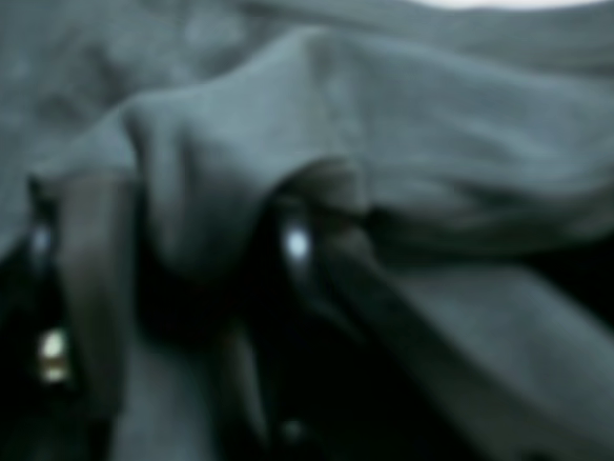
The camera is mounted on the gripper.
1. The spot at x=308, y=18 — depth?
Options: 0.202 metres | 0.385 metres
0.202 metres
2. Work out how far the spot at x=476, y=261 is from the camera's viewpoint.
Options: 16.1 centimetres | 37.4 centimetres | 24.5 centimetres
16.1 centimetres
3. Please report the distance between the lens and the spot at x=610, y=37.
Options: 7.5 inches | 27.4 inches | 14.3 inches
7.5 inches
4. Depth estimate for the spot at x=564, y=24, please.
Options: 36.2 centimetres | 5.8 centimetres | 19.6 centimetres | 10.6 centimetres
19.6 centimetres
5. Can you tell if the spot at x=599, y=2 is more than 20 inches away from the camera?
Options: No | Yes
No
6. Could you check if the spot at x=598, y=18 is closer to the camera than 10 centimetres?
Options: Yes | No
No
